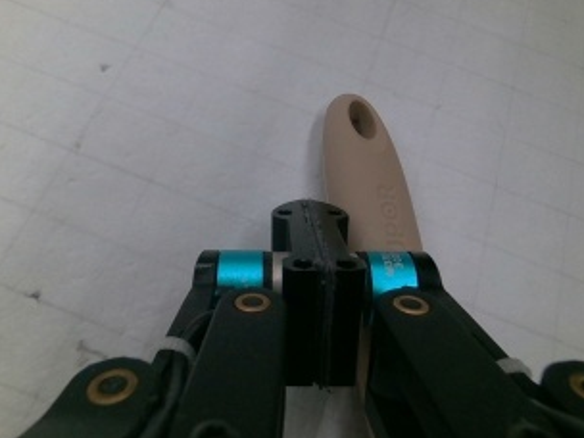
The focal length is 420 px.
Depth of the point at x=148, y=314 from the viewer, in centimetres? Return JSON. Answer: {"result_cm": 10.2}
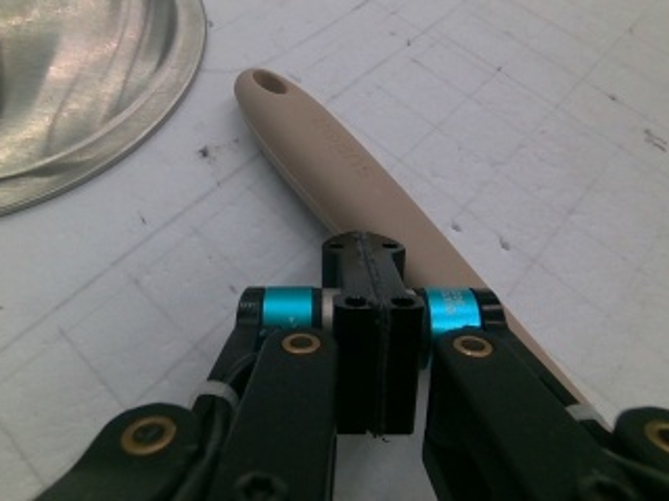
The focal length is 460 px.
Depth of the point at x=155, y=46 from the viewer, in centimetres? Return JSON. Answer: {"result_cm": 14.3}
